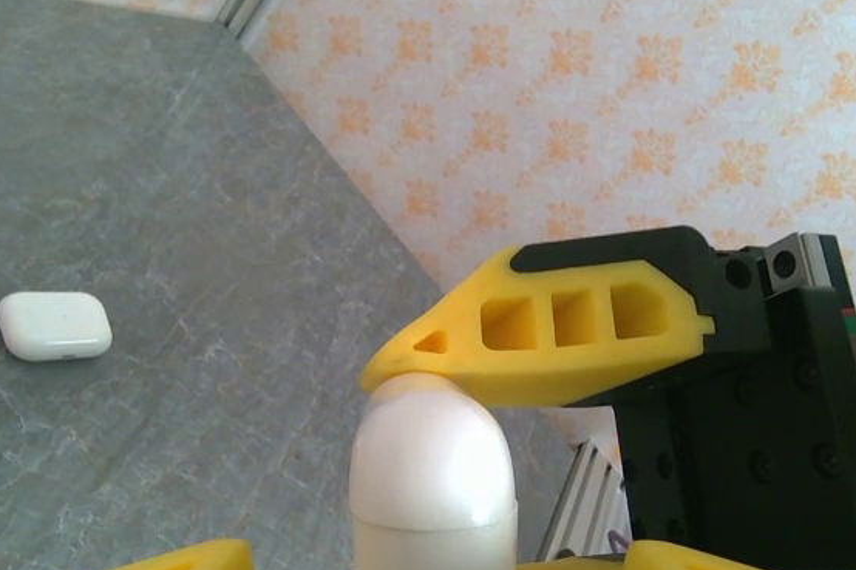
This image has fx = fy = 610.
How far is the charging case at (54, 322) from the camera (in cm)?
38.2
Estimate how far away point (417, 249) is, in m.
0.82
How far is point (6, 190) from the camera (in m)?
0.41
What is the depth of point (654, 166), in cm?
67.1
